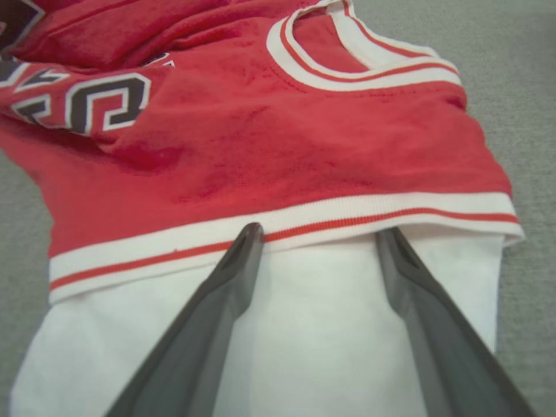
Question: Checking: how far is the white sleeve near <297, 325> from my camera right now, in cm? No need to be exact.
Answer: 9 cm

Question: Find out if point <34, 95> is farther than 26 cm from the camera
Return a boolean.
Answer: false

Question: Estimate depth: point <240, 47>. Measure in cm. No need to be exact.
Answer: 19 cm

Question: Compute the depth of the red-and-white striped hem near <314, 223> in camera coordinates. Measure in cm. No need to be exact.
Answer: 10 cm

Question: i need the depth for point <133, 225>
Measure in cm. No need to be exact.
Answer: 12 cm

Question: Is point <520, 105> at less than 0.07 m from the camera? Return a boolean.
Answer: false

